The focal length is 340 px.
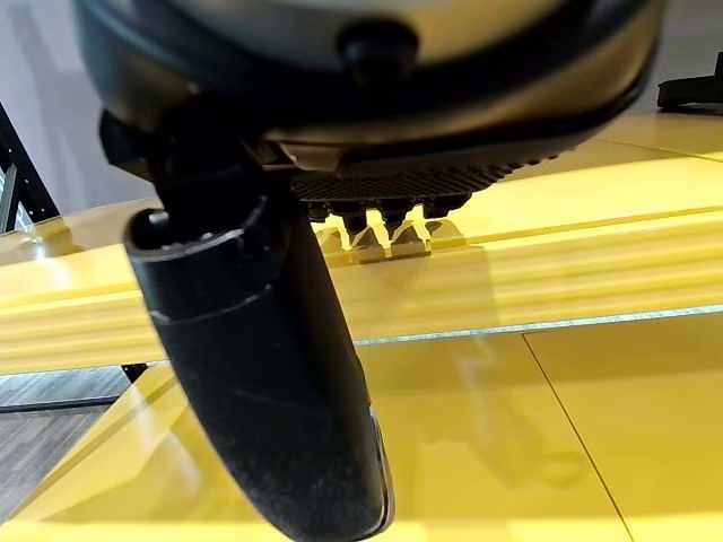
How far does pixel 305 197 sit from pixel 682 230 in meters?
0.172

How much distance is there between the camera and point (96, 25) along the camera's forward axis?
0.045 meters

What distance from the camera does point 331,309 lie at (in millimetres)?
76

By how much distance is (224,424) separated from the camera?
0.231ft

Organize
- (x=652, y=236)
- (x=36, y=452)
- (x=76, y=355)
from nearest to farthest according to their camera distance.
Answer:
(x=652, y=236), (x=76, y=355), (x=36, y=452)

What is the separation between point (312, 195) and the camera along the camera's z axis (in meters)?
0.076

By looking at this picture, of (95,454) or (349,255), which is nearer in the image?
(349,255)

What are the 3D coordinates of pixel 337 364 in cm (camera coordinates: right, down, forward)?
(-0.5, 1.9, 7.6)

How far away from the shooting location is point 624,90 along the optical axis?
0.056 m

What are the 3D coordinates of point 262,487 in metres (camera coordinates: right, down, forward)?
(-0.022, 0.046, 0.077)

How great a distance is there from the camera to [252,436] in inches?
2.81

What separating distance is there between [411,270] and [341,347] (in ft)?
0.329

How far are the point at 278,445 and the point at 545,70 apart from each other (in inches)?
3.30

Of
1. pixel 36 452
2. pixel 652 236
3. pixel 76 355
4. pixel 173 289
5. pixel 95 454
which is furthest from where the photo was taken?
pixel 36 452

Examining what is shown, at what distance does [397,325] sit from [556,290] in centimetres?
8.1

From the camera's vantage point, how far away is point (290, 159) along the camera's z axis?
0.062 meters

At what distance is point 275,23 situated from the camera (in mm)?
44

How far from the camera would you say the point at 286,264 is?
2.57 inches

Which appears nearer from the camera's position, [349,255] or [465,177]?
[465,177]

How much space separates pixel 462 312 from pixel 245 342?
0.136 metres

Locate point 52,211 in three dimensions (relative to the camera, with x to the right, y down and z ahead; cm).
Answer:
(-62.1, -14.2, 68.9)

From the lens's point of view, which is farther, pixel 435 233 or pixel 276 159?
pixel 435 233

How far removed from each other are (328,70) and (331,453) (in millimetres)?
76
